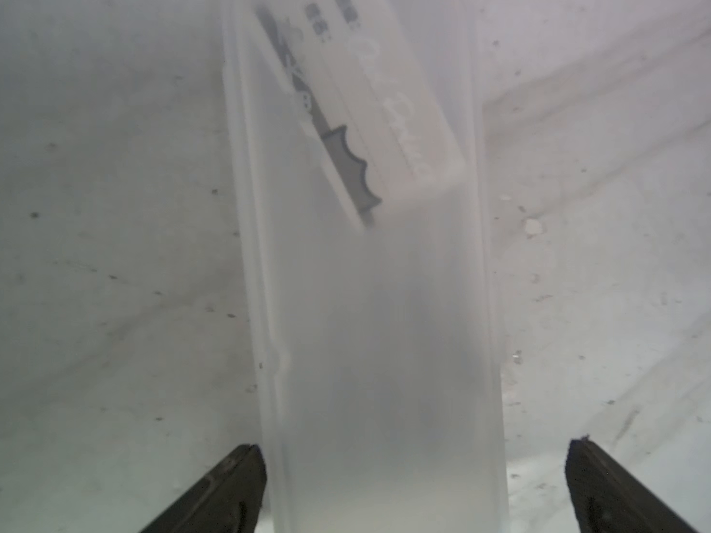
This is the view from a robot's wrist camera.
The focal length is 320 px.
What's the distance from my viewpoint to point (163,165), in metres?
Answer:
0.103
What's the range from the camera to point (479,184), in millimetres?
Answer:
108
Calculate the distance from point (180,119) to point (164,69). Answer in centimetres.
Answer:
1.3
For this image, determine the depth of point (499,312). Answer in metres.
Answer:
0.111
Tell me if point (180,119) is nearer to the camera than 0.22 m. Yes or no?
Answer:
yes
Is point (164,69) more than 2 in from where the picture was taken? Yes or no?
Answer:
yes
